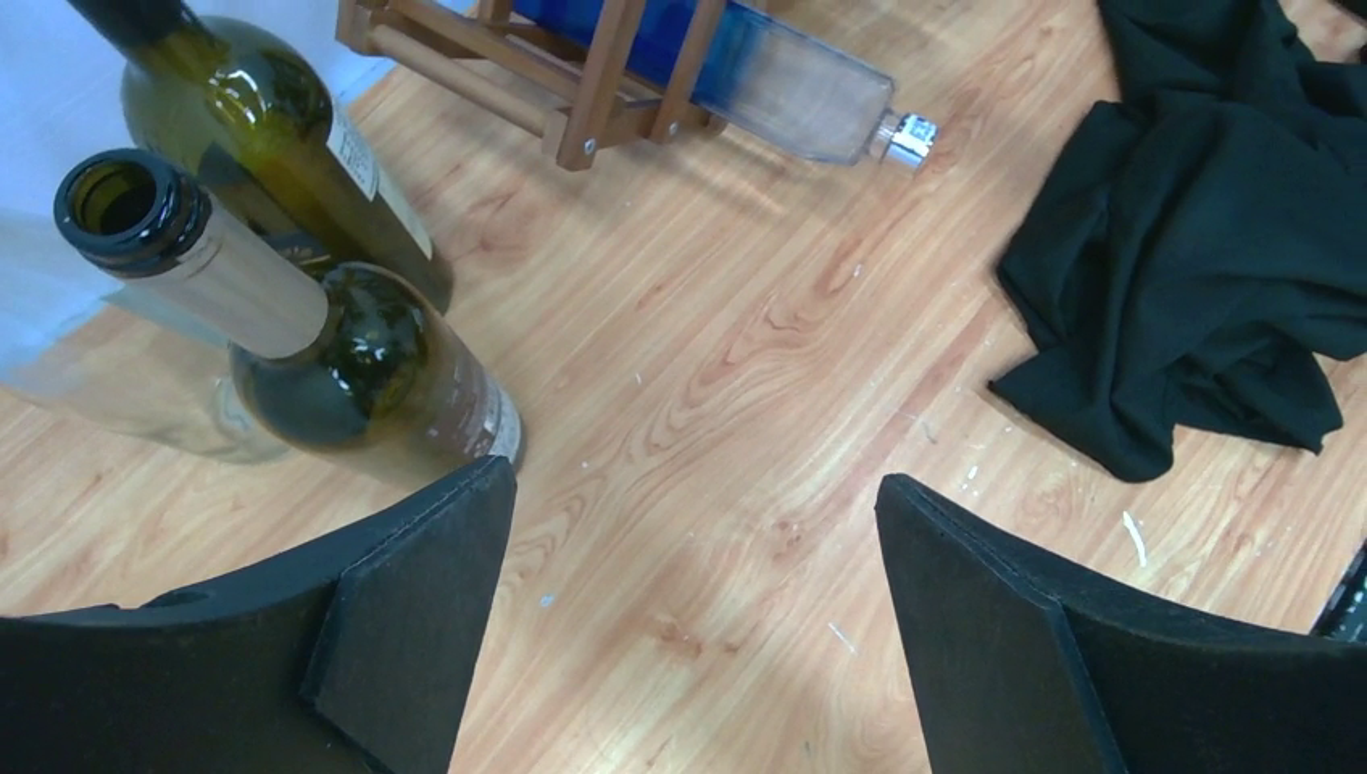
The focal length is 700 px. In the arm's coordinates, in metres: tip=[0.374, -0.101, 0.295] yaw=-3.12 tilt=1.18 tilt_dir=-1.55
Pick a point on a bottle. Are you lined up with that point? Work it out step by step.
Bottle: pixel (363, 382)
Going straight down, the gripper lands at: (697, 569)
Error right in the picture ≈ -0.114 m
Error up in the picture ≈ 0.046 m
Picture right, in the arm's axes = (cos(yaw), sin(yaw)) = (cos(-3.12), sin(-3.12)) = (-1.000, -0.022)
Picture up, in the arm's axes = (-sin(yaw), cos(yaw)) = (0.022, -1.000)
Move = error right × picture right + error up × picture up = -0.114 × (-1.000, -0.022) + 0.046 × (0.022, -1.000) = (0.115, -0.043) m
Goal = tip + move = (0.374, -0.101) + (0.115, -0.043) = (0.489, -0.144) m
Length of the move = √(0.115² + (-0.043)²) = 0.123 m
Lined up (within 0.02 m)? 0.123 ≥ 0.02, so no
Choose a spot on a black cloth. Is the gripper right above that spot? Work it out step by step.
Black cloth: pixel (1184, 265)
Going straight down, the gripper lands at: (697, 569)
Error right in the picture ≈ 0.277 m
Error up in the picture ≈ 0.170 m
Picture right, in the arm's axes = (cos(yaw), sin(yaw)) = (cos(-3.12), sin(-3.12)) = (-1.000, -0.022)
Picture up, in the arm's axes = (-sin(yaw), cos(yaw)) = (0.022, -1.000)
Move = error right × picture right + error up × picture up = 0.277 × (-1.000, -0.022) + 0.170 × (0.022, -1.000) = (-0.273, -0.176) m
Goal = tip + move = (0.374, -0.101) + (-0.273, -0.176) = (0.101, -0.277) m
Length of the move = √((-0.273)² + (-0.176)²) = 0.325 m
Lined up (within 0.02 m)? 0.325 ≥ 0.02, so no
